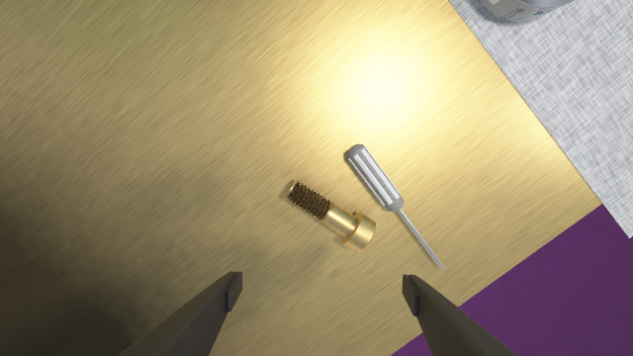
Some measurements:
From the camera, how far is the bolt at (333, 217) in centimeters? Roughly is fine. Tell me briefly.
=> Looks like 23 centimeters.
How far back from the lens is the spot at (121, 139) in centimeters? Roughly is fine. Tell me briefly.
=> Around 24 centimeters.
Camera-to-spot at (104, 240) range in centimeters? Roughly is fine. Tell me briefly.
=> Approximately 25 centimeters.
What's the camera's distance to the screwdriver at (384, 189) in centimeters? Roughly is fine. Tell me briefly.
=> Roughly 23 centimeters.
